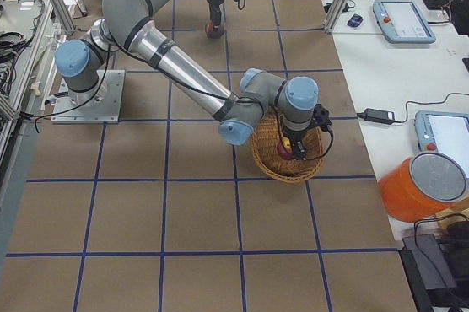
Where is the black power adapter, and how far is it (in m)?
(375, 115), 1.255 m
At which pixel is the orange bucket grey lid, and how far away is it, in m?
(424, 184), 0.914 m
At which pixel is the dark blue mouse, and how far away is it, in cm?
(356, 20), 153.3 cm
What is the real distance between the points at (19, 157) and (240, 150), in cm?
159.1
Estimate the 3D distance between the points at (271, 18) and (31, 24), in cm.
190.9
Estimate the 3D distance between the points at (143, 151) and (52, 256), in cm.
43.3
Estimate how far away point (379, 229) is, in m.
0.976
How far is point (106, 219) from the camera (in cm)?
100.1
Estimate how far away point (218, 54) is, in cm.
135.2
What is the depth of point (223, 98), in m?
0.732
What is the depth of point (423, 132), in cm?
118.9
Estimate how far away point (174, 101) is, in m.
1.222
